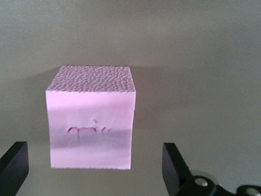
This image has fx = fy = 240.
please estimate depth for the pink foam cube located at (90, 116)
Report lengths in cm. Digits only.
16.8
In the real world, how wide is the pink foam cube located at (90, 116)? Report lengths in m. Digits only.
0.059
